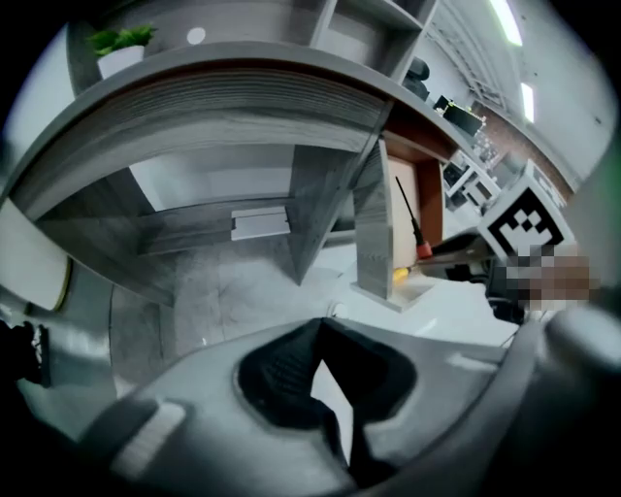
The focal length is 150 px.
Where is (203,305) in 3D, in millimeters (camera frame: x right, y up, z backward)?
(-495, -264, -526)

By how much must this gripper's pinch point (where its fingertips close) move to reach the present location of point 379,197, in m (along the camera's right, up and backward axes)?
(0.077, 0.117, -0.071)

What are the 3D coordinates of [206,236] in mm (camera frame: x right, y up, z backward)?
(-364, 30, -421)

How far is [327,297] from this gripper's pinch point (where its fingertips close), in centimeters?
62.5

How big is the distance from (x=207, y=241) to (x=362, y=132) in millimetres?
511

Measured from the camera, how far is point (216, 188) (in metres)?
0.510

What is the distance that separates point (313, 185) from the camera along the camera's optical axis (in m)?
0.355

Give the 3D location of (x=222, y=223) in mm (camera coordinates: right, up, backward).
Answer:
(-316, 74, -446)

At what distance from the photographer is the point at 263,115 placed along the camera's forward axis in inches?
3.88

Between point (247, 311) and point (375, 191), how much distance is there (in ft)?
2.126

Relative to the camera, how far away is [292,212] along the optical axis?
529 millimetres

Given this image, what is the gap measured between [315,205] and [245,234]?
0.843ft

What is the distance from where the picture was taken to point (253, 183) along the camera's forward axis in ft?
1.811

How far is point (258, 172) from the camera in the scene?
0.516m

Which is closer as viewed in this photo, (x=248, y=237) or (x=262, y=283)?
(x=248, y=237)

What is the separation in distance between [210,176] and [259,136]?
0.513 m

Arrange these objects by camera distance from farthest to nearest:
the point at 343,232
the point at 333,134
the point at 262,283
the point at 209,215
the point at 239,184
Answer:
the point at 262,283
the point at 239,184
the point at 209,215
the point at 343,232
the point at 333,134

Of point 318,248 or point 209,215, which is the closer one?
point 318,248

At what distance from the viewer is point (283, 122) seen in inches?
4.36

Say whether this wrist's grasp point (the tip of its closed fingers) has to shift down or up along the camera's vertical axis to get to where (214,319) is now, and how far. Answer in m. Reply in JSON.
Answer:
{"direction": "down", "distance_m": 0.264}

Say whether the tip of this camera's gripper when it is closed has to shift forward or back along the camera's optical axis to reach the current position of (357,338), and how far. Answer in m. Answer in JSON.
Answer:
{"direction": "back", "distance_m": 0.035}

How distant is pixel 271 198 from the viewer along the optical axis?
51.9 cm

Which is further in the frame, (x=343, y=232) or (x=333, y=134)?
(x=343, y=232)

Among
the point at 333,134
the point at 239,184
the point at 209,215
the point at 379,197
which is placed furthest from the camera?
the point at 239,184

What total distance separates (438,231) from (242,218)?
1.838 ft

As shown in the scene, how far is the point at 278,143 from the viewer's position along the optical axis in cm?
13.1

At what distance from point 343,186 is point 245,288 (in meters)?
0.611
